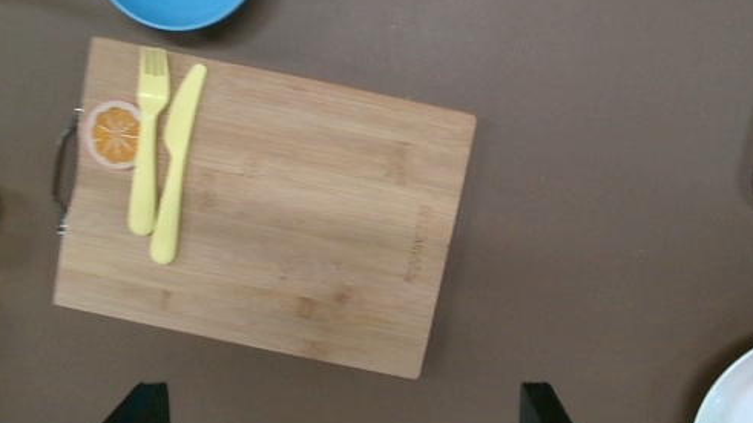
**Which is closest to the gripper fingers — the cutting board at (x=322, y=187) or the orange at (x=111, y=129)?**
The cutting board

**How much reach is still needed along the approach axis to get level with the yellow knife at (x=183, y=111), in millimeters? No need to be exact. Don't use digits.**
Three hundred thirty-seven millimetres

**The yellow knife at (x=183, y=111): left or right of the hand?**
Left

